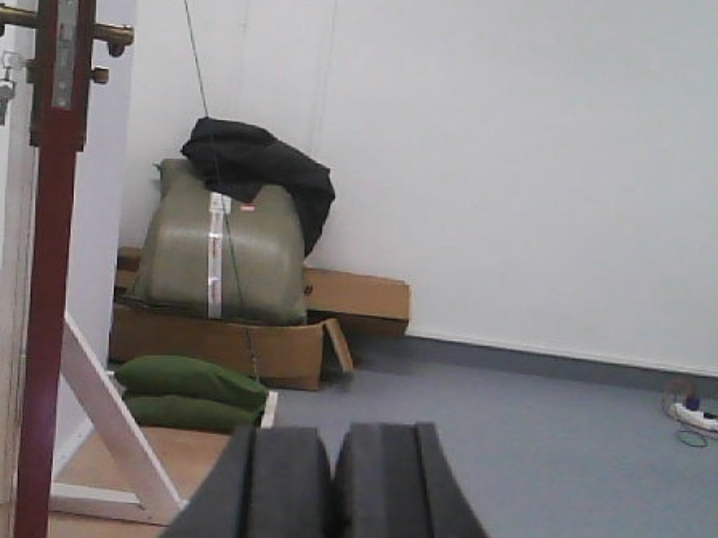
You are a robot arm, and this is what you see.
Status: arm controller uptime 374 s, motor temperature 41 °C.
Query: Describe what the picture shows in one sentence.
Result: A room with a grey floor and white walls holds a large olive bundle with dark fabric on top, cardboard boxes, green cushion-like bags, and a door edge on the left, with dark gripper fingers in the foreground.
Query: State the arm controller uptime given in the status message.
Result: The arm controller uptime is 374 s.
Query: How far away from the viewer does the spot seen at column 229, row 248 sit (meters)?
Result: Somewhere near 2.79 meters.
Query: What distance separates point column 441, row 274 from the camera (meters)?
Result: Estimated at 3.40 meters.
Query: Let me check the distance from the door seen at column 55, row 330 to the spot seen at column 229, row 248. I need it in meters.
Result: It's about 1.85 meters.
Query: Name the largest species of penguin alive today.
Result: The emperor penguin
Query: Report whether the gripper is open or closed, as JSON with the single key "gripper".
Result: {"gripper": "closed"}
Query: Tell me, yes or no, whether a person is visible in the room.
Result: No, nobody is visible.
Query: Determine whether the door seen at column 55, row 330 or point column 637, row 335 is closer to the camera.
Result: The door seen at column 55, row 330 sits closer.
